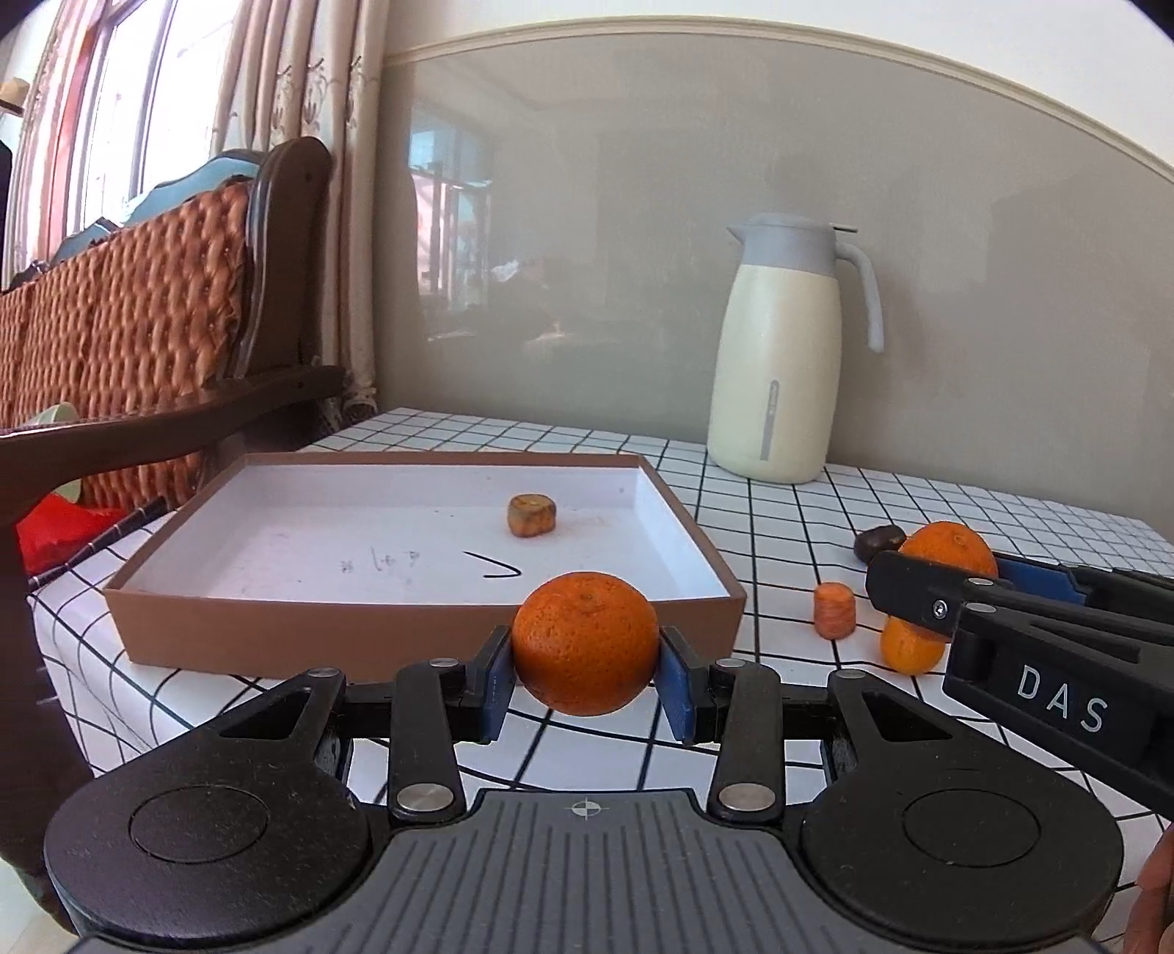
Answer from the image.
In the camera's frame, with x right, y down, z forward, what is the (x, y, z) position of the short carrot chunk in mm? [139, 58, 283]
What are the camera-frame x, y, z coordinates of the cream jug, in mm? The axes are x right, y down, z forward. [183, -143, 477]
